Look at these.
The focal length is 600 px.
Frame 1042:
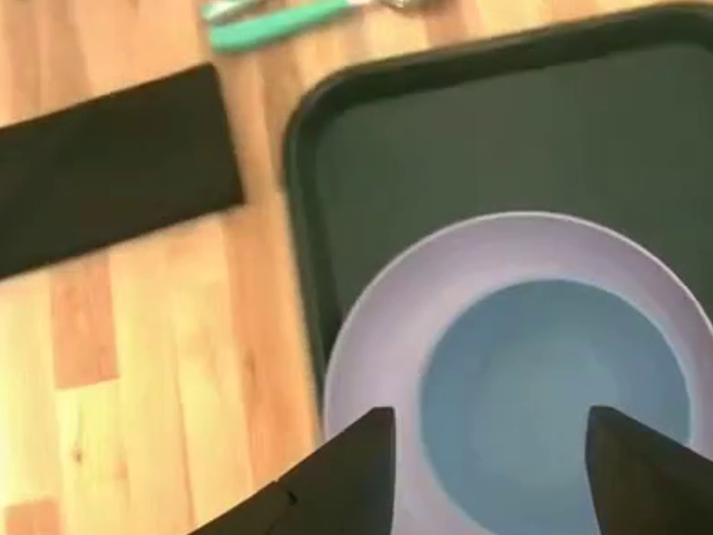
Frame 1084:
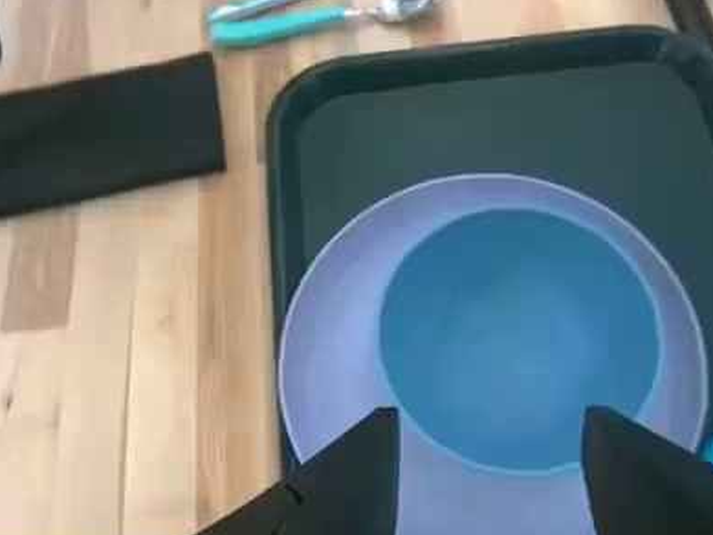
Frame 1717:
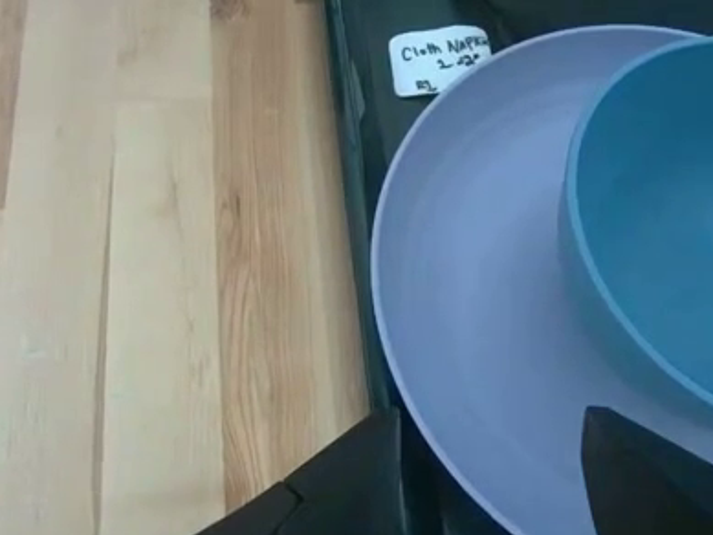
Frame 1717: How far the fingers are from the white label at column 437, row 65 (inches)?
Approx. 9.6 in

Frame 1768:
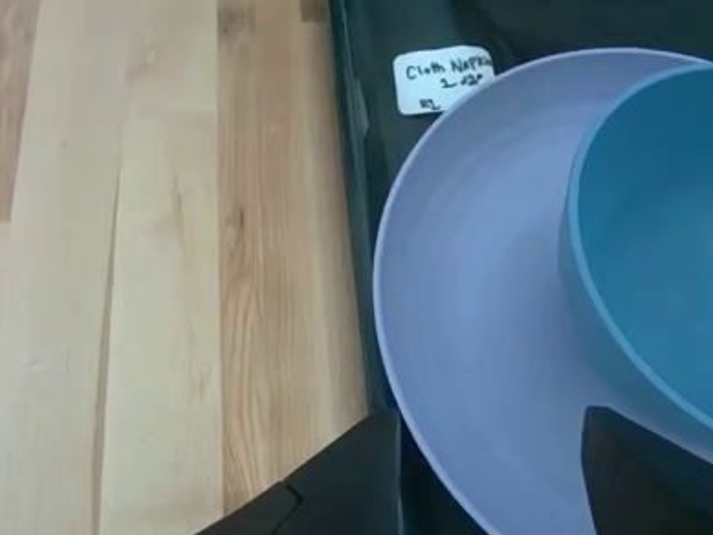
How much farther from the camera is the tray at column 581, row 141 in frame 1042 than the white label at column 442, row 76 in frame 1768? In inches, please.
5.0 in

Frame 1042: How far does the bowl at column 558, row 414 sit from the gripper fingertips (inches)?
Approx. 11.2 in

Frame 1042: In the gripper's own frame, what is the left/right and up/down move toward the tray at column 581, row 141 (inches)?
3.7 in right, 1.2 in up

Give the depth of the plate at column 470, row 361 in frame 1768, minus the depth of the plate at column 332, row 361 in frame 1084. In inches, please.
-5.1 in

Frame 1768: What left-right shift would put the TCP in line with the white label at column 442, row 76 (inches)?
0.3 in left

